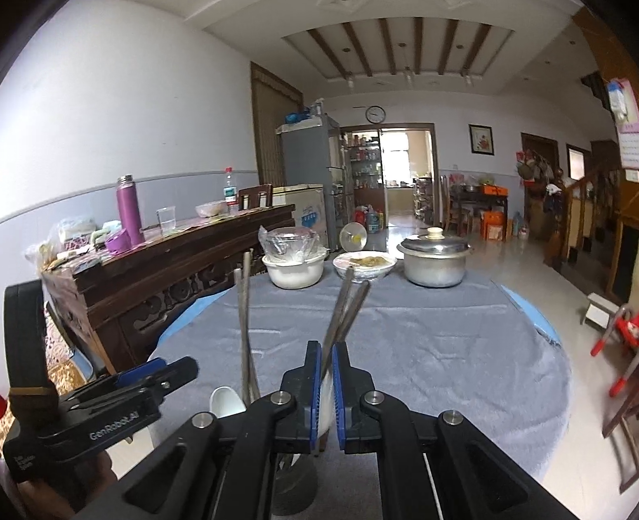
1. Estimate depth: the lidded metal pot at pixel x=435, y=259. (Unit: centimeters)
57.1 centimeters
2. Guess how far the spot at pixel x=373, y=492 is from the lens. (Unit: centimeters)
16.6 centimeters
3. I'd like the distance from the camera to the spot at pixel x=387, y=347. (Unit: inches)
15.9 inches
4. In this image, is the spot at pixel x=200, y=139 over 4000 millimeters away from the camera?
no
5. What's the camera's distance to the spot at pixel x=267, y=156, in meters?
2.861 meters
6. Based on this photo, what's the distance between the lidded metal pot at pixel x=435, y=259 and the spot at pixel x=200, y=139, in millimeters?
2065 millimeters
